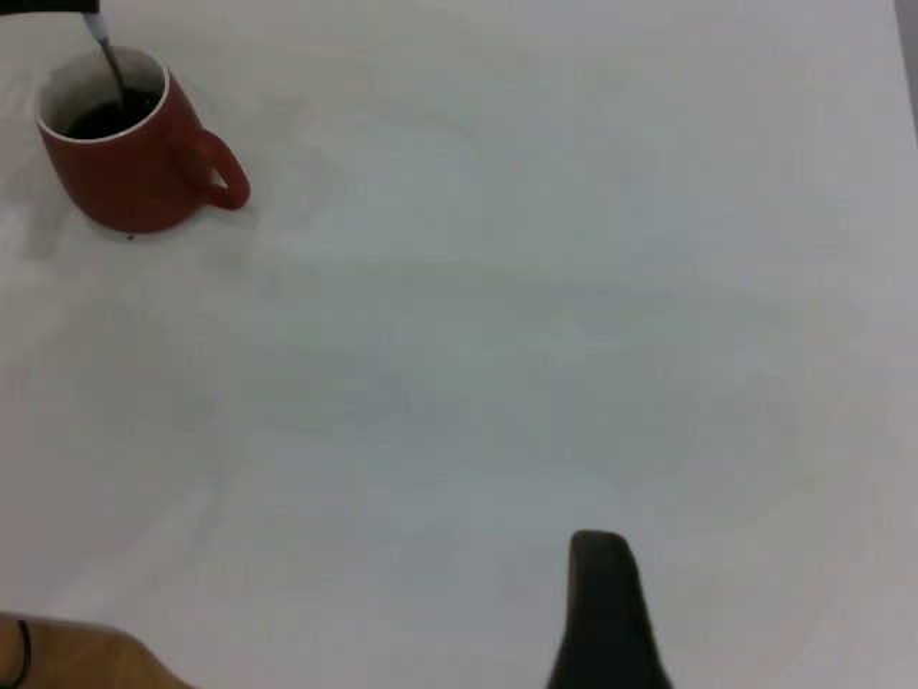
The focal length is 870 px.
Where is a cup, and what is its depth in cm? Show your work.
Pixel: (136, 164)
Edges: (63, 186), (195, 112)
Apparent size = sqrt((195 - 63)^2 + (186 - 112)^2) = 151 px
Actual size: about 9.5 cm
Distance = focal length * actual size / apparent size = 870 * 9.5 / 151 = 54.7 cm
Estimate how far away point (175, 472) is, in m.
0.49
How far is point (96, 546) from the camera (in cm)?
47.4
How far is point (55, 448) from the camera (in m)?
0.50
